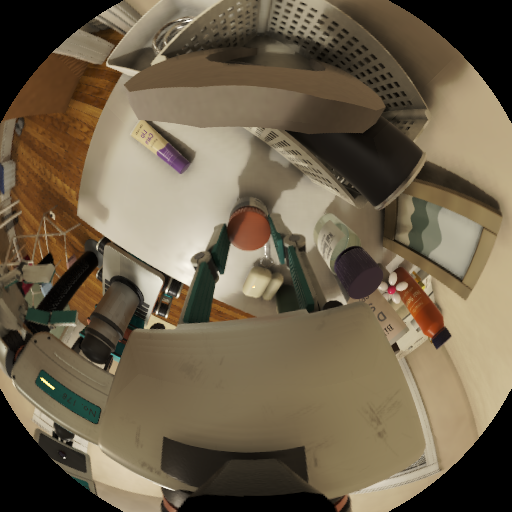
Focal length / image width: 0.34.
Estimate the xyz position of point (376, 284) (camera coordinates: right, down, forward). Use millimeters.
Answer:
(124, 29, 147)

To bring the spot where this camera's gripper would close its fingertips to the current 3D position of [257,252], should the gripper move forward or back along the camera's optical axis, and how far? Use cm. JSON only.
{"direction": "forward", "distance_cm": 9.1}

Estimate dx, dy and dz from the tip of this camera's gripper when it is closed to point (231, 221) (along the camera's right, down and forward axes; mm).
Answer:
(-18, -15, 0)

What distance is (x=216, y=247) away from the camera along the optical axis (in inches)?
5.49

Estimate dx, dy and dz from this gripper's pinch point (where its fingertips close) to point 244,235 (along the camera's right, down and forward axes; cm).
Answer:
(-0.5, -0.2, 0.9)

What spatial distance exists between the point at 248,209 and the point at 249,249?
0.044 metres

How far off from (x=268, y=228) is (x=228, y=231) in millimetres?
41

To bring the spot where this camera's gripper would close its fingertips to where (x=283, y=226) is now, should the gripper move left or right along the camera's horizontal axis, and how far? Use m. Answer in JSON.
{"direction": "right", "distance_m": 0.031}

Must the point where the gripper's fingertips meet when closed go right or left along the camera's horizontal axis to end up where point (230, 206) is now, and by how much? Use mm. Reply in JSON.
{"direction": "left", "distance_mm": 27}

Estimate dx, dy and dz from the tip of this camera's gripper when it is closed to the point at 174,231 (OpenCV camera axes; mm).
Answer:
(-113, -17, 64)

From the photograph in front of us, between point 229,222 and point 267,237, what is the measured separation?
4.3 centimetres

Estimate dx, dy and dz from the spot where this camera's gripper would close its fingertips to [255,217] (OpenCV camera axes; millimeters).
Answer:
(6, -19, -2)

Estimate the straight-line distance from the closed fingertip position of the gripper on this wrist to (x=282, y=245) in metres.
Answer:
0.048

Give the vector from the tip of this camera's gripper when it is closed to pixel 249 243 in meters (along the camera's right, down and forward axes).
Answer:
(0.000, 0.006, 0.015)

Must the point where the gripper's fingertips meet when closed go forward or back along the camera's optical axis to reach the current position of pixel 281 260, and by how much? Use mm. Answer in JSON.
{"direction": "back", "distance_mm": 31}

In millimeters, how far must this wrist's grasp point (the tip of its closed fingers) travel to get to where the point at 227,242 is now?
23

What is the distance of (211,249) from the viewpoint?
0.463ft

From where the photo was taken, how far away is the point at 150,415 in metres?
0.028

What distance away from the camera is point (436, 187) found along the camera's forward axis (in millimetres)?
116

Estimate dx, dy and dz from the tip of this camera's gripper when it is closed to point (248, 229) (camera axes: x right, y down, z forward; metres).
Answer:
(-0.001, -0.008, 0.005)
